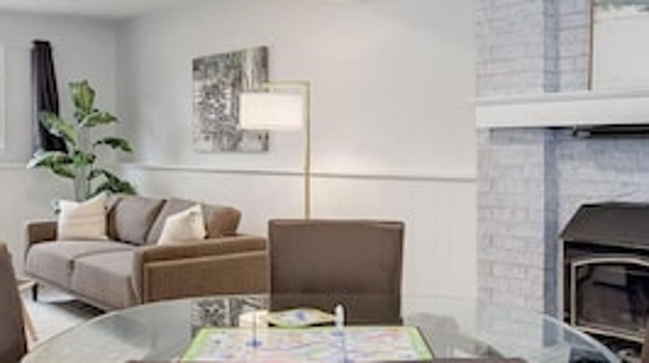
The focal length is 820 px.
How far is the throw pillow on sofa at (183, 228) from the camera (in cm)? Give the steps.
Edge pixels: (158, 237), (206, 237)
Physical size ≈ 30.4 cm
Apparent size = 206 - 158 = 48 px
Depth = focal length × physical size / apparent size = 820 × 30.4 / 48 = 519.3 cm
